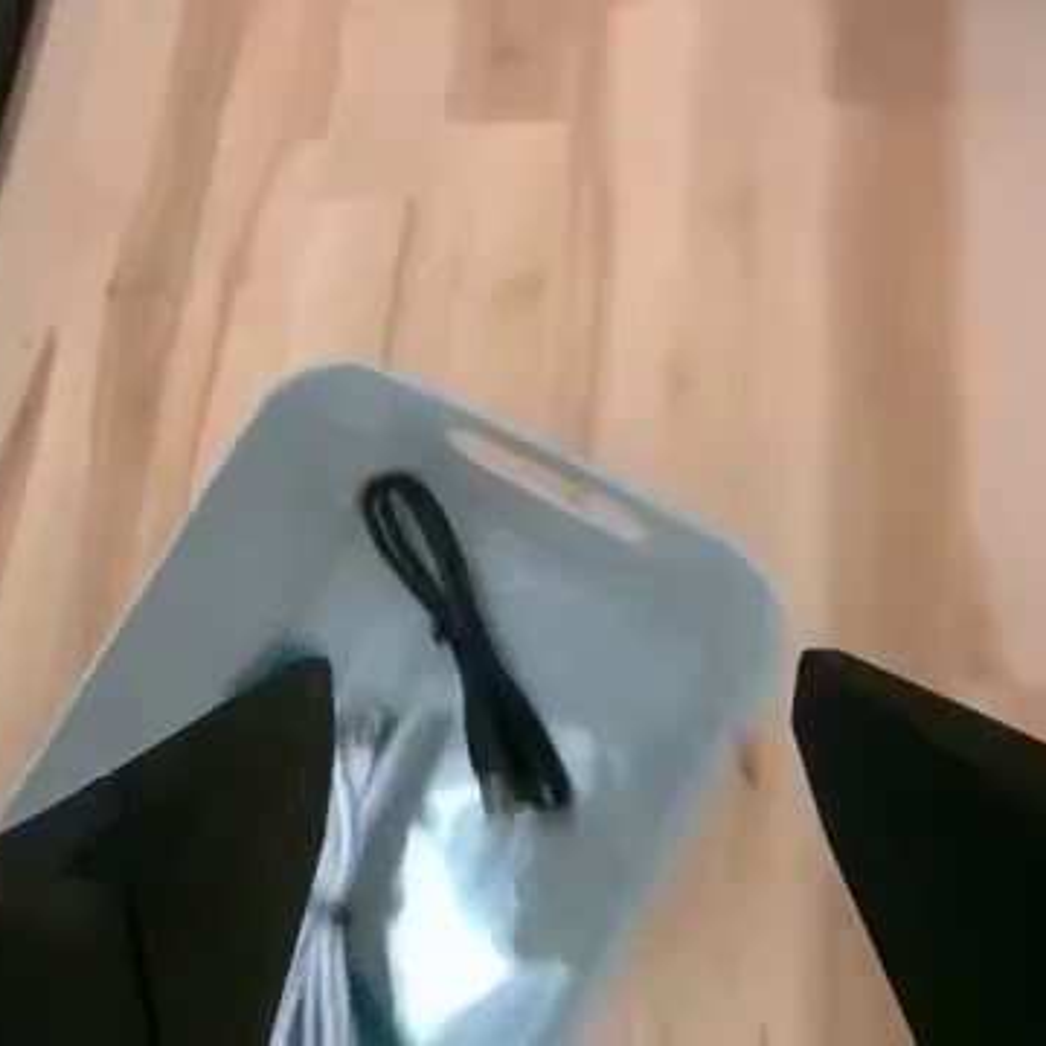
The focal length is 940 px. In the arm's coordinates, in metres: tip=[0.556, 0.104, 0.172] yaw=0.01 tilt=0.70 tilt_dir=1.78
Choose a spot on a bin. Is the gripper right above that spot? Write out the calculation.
Bin: at (719, 655)
Where the gripper would land: (614, 790)
Offset right in the image ≈ 0.032 m
Offset up in the image ≈ 0.038 m
Image right, in the arm's axes = (cos(yaw), sin(yaw)) = (cos(0.01), sin(0.01)) = (1.000, 0.010)
Image up, in the arm's axes = (-sin(yaw), cos(yaw)) = (-0.010, 1.000)
Move = offset right × image right + offset up × image up = 0.032 × (1.000, 0.010) + 0.038 × (-0.010, 1.000) = (0.032, 0.038) m
Goal = tip + move = (0.556, 0.104) + (0.032, 0.038) = (0.588, 0.142) m
Distance to move = √(0.032² + 0.038²) = 0.050 m
Lined up (within 0.02 m)? 0.050 ≥ 0.02, so no
